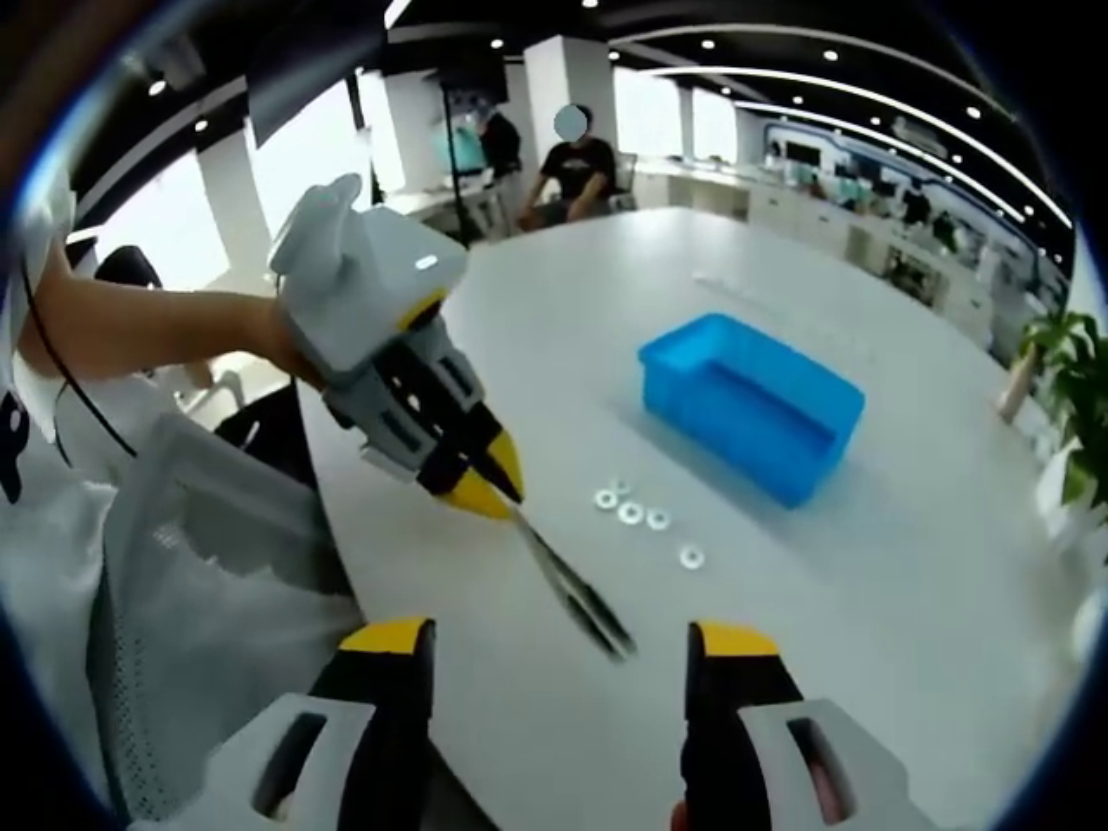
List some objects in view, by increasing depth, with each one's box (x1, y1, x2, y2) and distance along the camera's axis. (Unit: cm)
- white ring: [679, 545, 706, 570]; 21.0 cm
- white ring: [618, 502, 646, 526]; 23.7 cm
- blue plastic bin: [639, 313, 864, 507]; 28.4 cm

